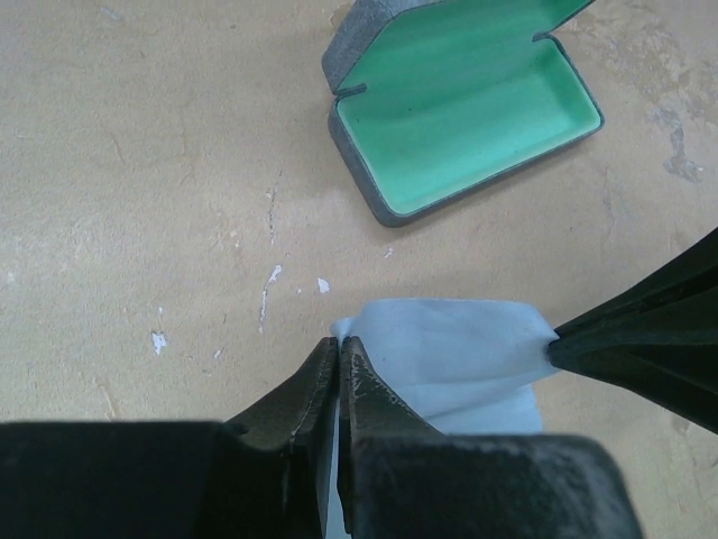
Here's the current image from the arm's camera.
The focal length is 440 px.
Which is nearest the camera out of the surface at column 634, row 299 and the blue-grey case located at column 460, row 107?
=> The surface at column 634, row 299
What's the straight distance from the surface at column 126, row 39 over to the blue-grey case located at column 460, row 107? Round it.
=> 17 centimetres
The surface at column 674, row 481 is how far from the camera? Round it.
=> 23 centimetres
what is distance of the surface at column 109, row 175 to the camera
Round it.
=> 18 centimetres
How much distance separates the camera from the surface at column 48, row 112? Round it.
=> 18 centimetres
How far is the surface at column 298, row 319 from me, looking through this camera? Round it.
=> 19 centimetres
